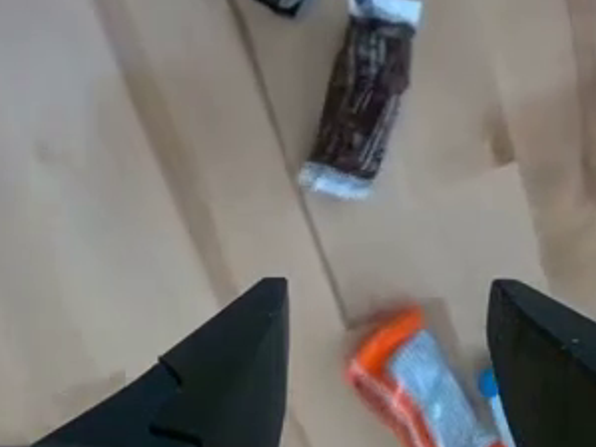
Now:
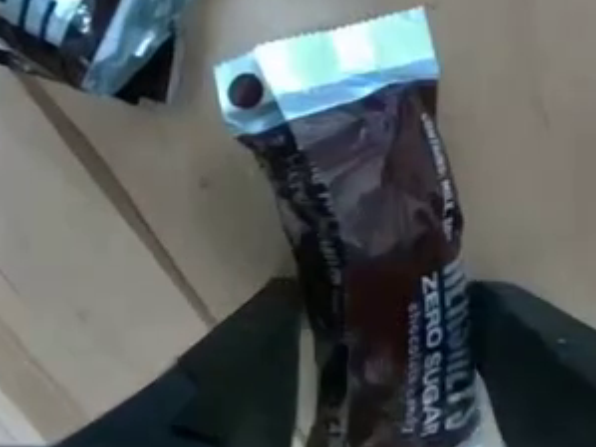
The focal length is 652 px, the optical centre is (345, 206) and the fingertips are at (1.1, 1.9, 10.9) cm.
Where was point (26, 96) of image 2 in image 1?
out of view
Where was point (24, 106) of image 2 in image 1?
[221, 1]
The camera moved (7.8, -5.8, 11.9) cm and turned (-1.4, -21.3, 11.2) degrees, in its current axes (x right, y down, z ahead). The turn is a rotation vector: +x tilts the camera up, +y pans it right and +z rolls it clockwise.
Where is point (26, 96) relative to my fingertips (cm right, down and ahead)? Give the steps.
Same point in image 1: out of view, so can't triangulate
Depth by eye ≈ 10.3 cm
Right of the camera = (x - centre x) · depth / focal length = (26 - 345) · 10.3 / 652 = -5.0 cm
Down from the camera = (y - centre y) · depth / focal length = (96 - 206) · 10.3 / 652 = -1.7 cm
From the fingertips = (right, down, depth) - fingertips = (-5.0, -1.7, 10.3) - (1.1, 1.9, 10.9) = (-6.1, -3.6, -0.6) cm
Between the fingers? no
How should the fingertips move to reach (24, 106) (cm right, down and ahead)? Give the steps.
Same point in image 1: (221, 1)
Lens distortion: small
Corrected for the turn = (221, 1) rotated by (1.4, 21.3, -11.2) degrees = (425, -10)
Shift in x = 425 - 24 = 401 px
Pixels from centre = 425 - 345 = 80 px
Depth = (focal length · move right - pixels from centre · move ahead) / shift = (652 · 7.8 - 80 · 11.9) / 401 = (5085.6 - 952) / 401 = 4133.6 / 401 = 10.3 cm
Right of the camera = (x - centre x) · depth / focal length = (24 - 345) · 10.3 / 652 = -5.1 cm
Down from the camera = (y - centre y) · depth / focal length = (106 - 206) · 10.3 / 652 = -1.6 cm
From the fingertips = (right, down, depth) - fingertips = (-5.1, -1.6, 10.3) - (1.1, 1.9, 10.9) = (-6.2, -3.5, -0.6) cm
Between the fingers? no
